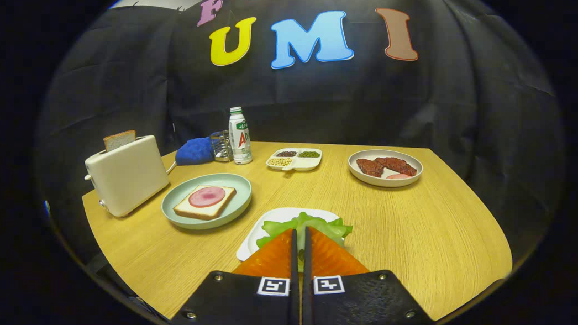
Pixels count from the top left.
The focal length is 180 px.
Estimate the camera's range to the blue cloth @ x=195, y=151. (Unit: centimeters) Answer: 60.3 centimeters from the camera.
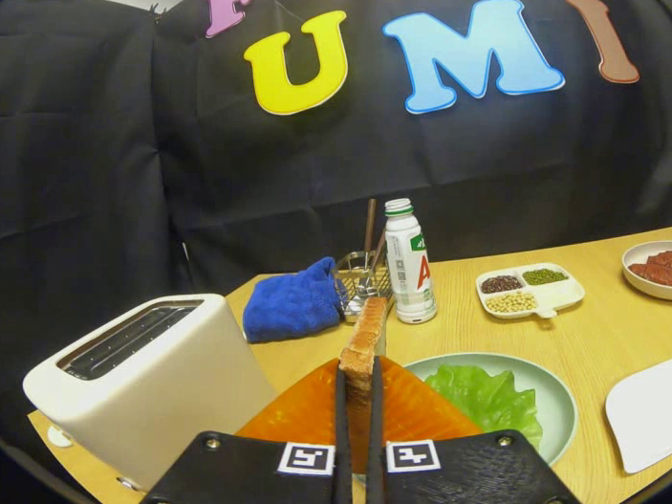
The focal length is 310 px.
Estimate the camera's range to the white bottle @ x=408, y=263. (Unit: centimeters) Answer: 42.7 centimeters from the camera.
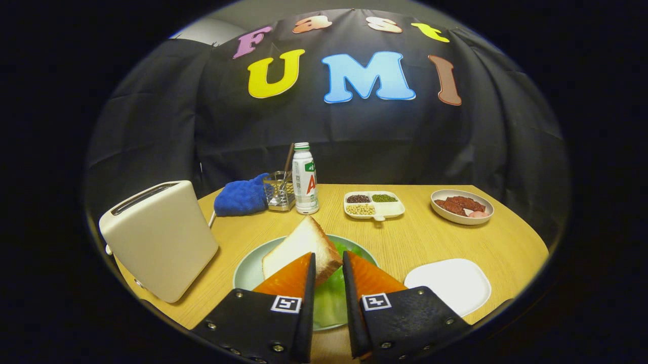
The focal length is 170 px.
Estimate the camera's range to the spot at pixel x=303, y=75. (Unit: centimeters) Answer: 54.4 centimeters from the camera.
